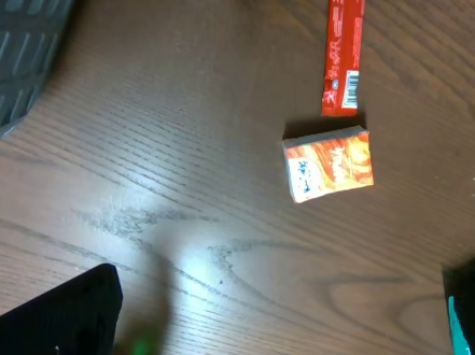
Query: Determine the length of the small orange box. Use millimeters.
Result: Somewhere around 73 mm.
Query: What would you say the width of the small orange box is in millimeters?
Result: Something like 52 mm.
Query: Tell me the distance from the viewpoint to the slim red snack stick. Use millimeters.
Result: Roughly 302 mm from the viewpoint.
